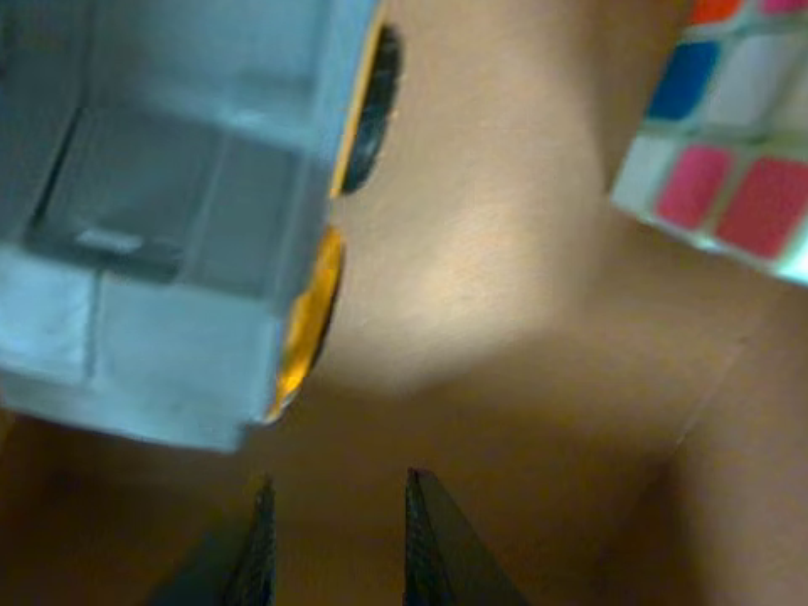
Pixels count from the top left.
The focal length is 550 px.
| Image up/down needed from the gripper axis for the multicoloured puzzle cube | up |
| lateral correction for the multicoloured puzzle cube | right |
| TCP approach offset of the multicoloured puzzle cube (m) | 0.022 |
